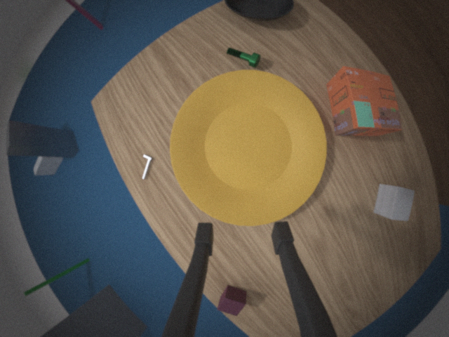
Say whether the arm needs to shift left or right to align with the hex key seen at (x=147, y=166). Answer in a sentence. To line up with the hex key seen at (x=147, y=166), the gripper must shift left.
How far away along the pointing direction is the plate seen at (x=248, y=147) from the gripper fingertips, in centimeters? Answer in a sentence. The forward distance from the fingertips along the gripper's axis to the plate seen at (x=248, y=147) is 13.8 cm.
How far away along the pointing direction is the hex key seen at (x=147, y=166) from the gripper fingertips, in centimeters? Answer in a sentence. Moving straight along its axis, the tool tip reaches the level of the hex key seen at (x=147, y=166) after 14.1 cm.
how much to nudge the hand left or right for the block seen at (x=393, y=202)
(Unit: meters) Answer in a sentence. The lateral offset of the block seen at (x=393, y=202) from the gripper fingertips is 0.232 m to the right.
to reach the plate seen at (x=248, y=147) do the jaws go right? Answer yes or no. yes
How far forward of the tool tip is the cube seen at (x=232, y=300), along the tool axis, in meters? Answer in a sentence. The fingertips would draw even with the cube seen at (x=232, y=300) after a forward move of 0.013 m.
